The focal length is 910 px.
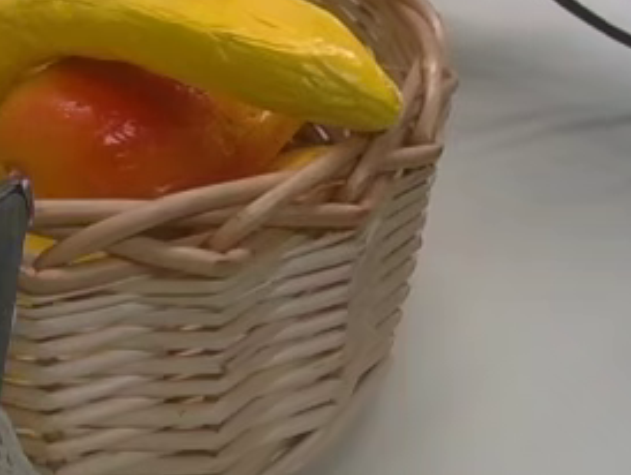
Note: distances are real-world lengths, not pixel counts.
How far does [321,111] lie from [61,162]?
2.59 inches

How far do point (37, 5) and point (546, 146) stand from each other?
0.730 ft

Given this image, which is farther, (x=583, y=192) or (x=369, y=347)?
(x=583, y=192)

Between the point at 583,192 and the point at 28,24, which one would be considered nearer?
the point at 28,24

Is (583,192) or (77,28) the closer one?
(77,28)

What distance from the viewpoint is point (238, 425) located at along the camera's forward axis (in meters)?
0.209

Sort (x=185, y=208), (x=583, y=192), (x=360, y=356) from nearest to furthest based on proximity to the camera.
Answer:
(x=185, y=208), (x=360, y=356), (x=583, y=192)

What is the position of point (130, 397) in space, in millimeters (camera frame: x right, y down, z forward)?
(-39, 33, 192)

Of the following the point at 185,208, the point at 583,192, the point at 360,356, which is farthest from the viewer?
the point at 583,192

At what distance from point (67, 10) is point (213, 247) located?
0.251ft

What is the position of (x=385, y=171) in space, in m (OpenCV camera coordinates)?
(0.015, -0.015, 0.200)

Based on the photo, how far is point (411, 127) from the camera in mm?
218

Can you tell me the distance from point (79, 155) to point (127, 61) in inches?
0.99

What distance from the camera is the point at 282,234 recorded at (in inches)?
7.20

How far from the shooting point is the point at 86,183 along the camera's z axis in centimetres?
21.1

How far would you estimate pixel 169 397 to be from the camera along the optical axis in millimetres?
194

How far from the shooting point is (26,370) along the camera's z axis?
0.177 metres

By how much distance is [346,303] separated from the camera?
209 mm

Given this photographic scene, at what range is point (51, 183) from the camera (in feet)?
0.701

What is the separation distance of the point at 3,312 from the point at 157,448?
0.118m

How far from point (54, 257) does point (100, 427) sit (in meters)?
0.051

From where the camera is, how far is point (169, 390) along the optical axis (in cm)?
19.2

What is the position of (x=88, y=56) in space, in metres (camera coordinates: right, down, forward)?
(-0.055, -0.044, 0.215)
